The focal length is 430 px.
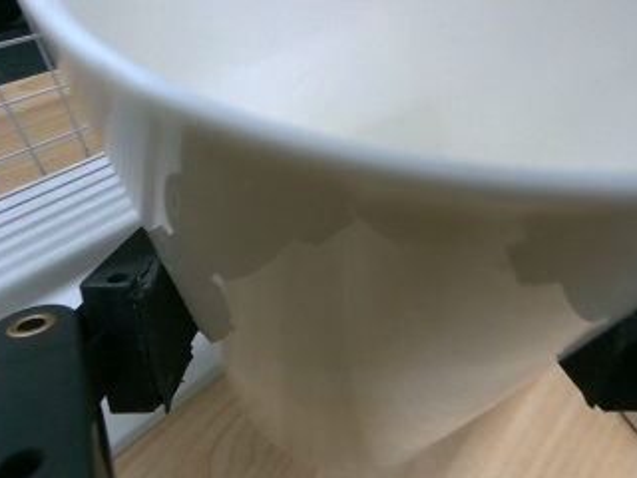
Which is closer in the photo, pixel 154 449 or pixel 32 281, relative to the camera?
pixel 154 449

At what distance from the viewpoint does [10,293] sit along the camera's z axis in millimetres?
192

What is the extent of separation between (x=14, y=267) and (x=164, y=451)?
0.110 meters

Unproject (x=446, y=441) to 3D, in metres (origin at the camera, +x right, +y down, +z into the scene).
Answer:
(0.053, 0.083, 0.174)

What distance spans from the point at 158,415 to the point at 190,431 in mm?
14

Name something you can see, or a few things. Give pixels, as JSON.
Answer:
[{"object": "cup", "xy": [409, 247]}]

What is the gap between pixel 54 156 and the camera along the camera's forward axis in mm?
273

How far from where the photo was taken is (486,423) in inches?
7.10

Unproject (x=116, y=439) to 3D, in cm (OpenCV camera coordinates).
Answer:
(-7.3, 7.3, 15.9)

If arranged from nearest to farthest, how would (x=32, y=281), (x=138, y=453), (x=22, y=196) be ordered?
(x=138, y=453) < (x=32, y=281) < (x=22, y=196)

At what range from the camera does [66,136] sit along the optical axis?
0.939 feet

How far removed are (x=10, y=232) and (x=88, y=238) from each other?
0.039 meters

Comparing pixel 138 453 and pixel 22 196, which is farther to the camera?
pixel 22 196

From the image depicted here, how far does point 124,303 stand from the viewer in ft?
0.234

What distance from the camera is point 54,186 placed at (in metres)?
0.239

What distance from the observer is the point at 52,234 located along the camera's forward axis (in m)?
0.215

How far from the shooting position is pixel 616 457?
17.4 cm

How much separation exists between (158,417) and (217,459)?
0.029m
